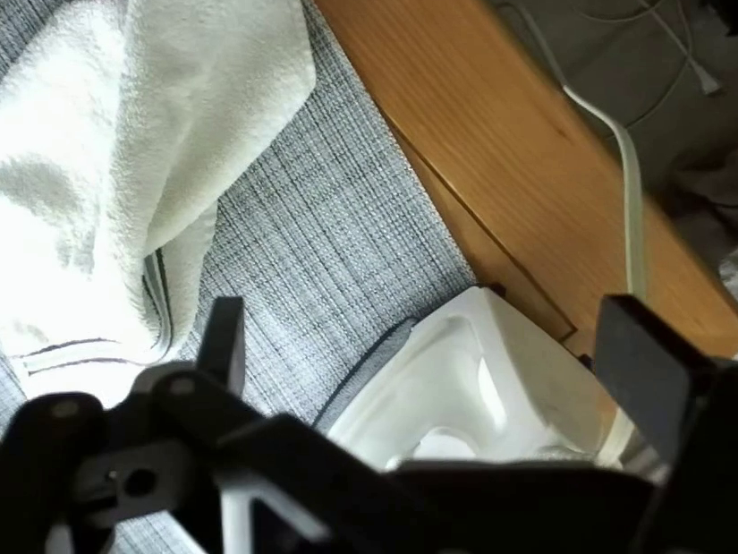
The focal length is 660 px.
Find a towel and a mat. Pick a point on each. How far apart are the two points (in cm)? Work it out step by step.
Towel: pixel (129, 141), depth: about 33.2 cm
Mat: pixel (339, 204), depth: about 39.9 cm
Difference in the image plane: about 11.4 cm
Depth difference = 39.9 - 33.2 = 6.7 cm
Distance = sqrt(difference in the image plane^2 + depth difference^2) = sqrt(11.4^2 + 6.7^2) = 13.2 cm
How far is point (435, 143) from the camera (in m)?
0.387
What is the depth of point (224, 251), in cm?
41.0
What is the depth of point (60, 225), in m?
0.373
